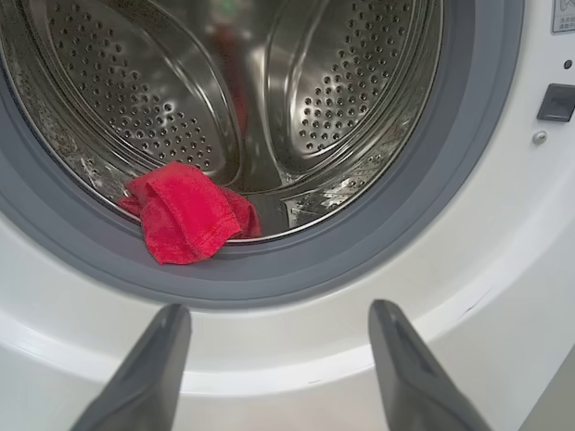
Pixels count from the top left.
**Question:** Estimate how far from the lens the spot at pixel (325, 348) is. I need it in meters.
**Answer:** 0.378

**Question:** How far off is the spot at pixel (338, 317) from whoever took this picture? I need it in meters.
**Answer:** 0.368

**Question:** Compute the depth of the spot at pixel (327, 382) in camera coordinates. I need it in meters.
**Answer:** 0.382

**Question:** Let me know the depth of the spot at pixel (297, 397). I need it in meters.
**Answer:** 0.391

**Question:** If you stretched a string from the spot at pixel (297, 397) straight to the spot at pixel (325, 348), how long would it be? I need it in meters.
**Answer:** 0.056

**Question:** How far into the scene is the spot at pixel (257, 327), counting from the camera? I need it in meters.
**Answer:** 0.369

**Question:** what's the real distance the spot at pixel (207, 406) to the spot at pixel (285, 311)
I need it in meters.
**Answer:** 0.112

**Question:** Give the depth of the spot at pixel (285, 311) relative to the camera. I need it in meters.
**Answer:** 0.366

